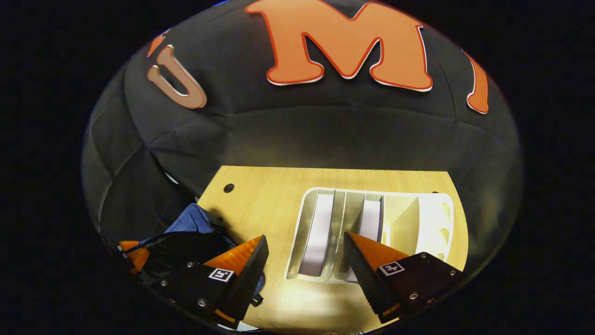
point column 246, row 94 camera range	29.6 centimetres
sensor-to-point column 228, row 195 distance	54.8 centimetres
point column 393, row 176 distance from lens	48.5 centimetres
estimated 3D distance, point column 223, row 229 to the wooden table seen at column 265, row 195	20.7 centimetres
